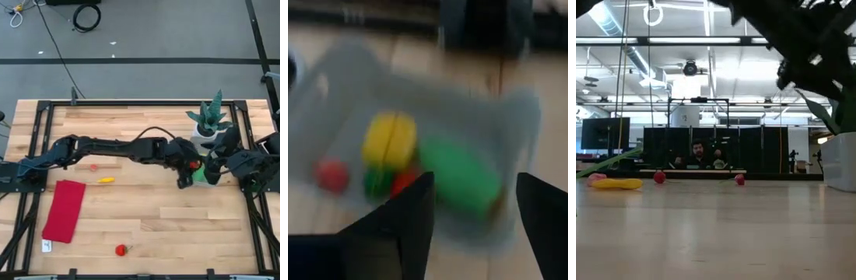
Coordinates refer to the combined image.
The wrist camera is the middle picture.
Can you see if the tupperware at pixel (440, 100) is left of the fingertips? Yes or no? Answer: Yes.
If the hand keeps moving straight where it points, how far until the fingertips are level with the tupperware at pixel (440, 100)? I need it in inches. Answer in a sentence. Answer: The forward distance from the fingertips along the tool axis to the tupperware at pixel (440, 100) is 6.4in.
